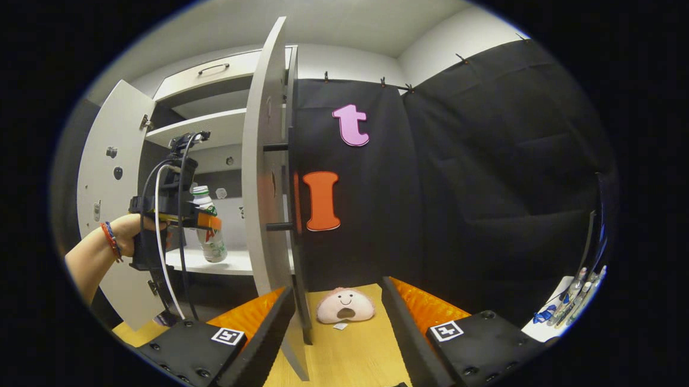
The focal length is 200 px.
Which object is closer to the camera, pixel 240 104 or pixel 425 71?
pixel 240 104

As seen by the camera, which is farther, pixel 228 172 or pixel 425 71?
pixel 425 71

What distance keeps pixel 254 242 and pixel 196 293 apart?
644 millimetres

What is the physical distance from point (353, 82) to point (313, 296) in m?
1.469

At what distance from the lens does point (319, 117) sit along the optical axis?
3.184 ft

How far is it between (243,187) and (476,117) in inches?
43.74

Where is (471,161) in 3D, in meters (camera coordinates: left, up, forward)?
(-0.668, 0.197, 0.823)

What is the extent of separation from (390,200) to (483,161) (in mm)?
569

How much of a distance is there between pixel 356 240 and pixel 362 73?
67.97 inches

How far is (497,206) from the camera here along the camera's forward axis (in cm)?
69.5

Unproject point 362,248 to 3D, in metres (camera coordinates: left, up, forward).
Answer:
(-0.098, -0.329, 0.954)

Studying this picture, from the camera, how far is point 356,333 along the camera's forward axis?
48.1 centimetres

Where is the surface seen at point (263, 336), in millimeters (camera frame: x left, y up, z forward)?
(40, -81, 63)

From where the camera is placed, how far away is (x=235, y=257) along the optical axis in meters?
0.465

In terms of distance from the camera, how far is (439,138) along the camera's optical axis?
3.259ft

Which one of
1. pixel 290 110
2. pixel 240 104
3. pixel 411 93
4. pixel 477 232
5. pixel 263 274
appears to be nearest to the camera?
pixel 263 274

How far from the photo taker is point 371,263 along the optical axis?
955mm

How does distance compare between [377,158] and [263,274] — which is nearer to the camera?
[263,274]

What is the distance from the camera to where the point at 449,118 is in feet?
3.029

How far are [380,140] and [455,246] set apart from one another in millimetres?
795

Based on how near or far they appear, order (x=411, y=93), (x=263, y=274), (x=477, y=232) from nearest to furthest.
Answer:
1. (x=263, y=274)
2. (x=477, y=232)
3. (x=411, y=93)

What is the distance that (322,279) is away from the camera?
88.3cm

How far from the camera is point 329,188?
37.09 inches
